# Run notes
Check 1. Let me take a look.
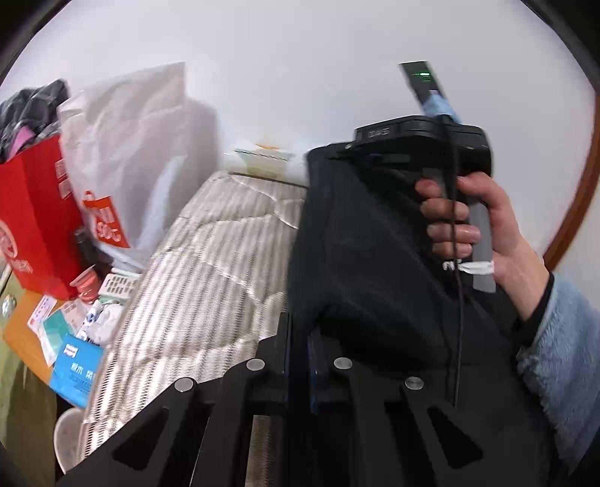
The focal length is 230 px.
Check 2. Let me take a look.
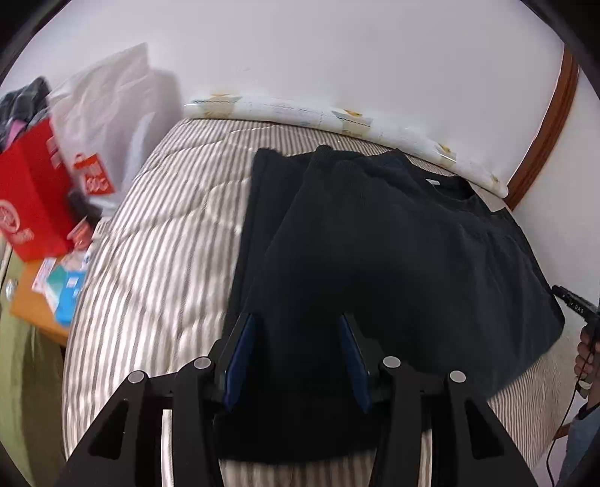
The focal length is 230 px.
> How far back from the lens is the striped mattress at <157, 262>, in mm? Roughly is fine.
161 mm.
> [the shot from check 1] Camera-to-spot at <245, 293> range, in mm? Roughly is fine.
175 mm.
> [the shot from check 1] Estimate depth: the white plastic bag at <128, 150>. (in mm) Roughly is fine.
211 mm.
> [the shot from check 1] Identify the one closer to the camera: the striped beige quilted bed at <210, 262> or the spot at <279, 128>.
The striped beige quilted bed at <210, 262>.
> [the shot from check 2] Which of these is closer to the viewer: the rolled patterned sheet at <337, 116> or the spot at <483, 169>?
The rolled patterned sheet at <337, 116>.
